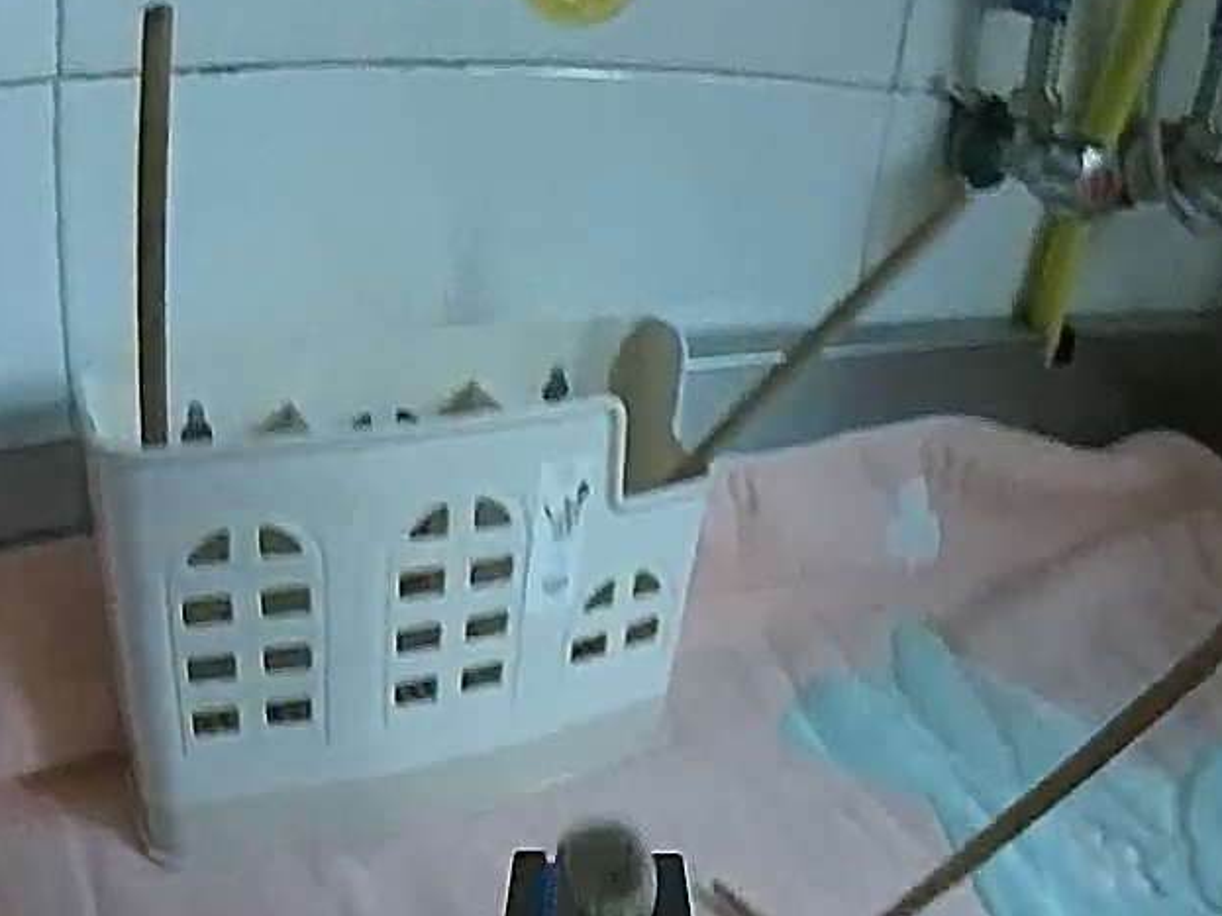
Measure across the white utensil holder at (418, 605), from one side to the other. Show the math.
Physical size ≈ 15.3 cm
Opposite edges: (374, 337), (446, 809)
Size in pixels = √((446 − 374)² + (809 − 337)²) = 477 px
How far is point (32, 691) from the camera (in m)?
0.356
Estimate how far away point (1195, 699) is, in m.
0.491
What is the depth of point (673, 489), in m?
0.380
